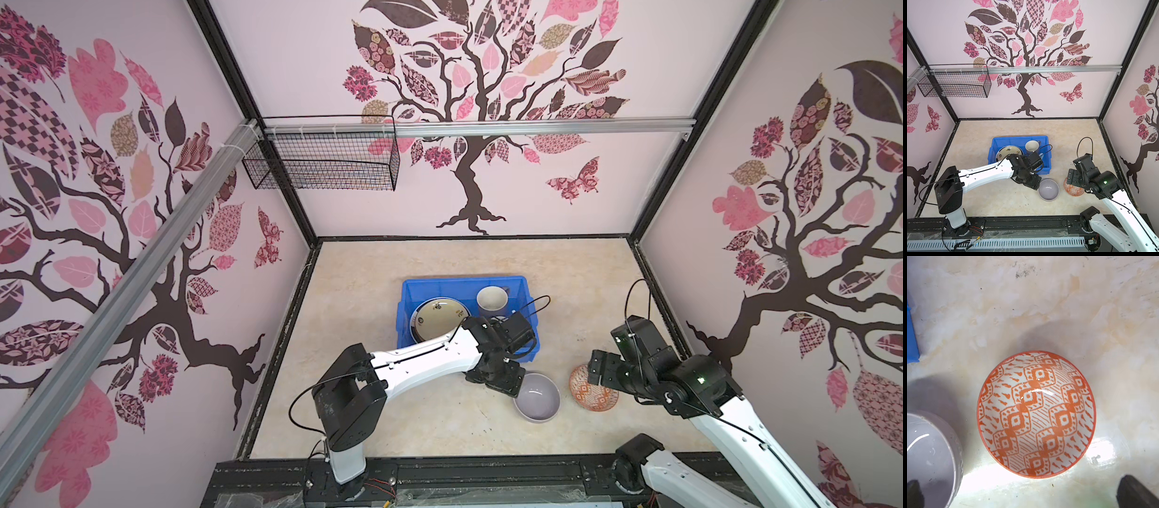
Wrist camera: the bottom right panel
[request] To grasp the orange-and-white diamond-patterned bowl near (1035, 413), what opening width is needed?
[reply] about 11.8cm
